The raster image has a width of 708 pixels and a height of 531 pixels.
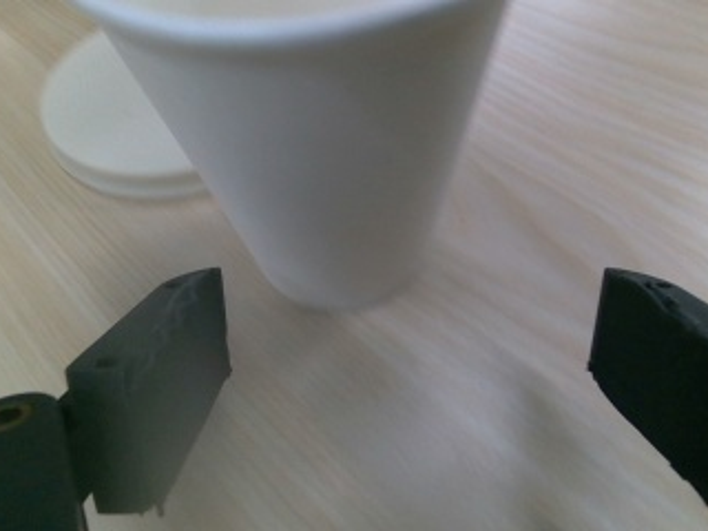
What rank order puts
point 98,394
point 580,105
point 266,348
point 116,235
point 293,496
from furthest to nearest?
point 580,105 → point 116,235 → point 266,348 → point 293,496 → point 98,394

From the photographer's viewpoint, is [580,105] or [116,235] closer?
[116,235]

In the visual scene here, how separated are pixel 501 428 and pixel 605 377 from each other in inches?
1.46

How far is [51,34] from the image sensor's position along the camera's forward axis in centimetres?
21.9

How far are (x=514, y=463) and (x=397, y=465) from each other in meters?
0.03

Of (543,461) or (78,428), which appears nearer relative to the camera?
(78,428)

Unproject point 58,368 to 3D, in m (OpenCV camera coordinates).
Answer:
(-0.081, 0.028, 0.133)

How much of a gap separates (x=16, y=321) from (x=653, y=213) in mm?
197

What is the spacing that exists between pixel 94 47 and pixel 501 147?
0.550 feet

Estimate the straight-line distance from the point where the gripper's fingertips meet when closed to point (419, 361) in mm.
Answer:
26

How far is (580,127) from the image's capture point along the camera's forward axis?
0.569 feet

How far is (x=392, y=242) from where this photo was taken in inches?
4.60

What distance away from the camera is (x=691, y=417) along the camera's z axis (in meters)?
0.07

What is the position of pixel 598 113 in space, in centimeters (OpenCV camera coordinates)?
(9.2, -5.7, 17.7)

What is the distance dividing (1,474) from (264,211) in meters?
0.06

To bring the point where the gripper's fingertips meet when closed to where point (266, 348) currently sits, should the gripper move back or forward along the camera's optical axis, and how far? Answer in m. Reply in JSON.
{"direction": "forward", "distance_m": 0.021}

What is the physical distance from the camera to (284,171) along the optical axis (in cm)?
8.9

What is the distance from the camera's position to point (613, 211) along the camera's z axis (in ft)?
0.50

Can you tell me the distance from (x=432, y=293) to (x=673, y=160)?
10.2 cm

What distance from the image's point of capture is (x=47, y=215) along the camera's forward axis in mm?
162

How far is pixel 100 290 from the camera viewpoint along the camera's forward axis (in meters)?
0.15

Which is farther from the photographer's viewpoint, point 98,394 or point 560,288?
point 560,288

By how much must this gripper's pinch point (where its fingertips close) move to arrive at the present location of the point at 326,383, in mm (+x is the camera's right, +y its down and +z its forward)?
(-20, 25, 15)

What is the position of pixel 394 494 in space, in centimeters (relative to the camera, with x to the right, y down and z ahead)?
(1.0, 5.4, 11.2)

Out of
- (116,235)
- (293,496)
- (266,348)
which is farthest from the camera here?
(116,235)

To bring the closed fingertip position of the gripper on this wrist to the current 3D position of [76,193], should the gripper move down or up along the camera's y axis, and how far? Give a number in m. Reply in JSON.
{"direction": "up", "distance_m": 0.031}

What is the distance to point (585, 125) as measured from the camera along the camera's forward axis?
174mm
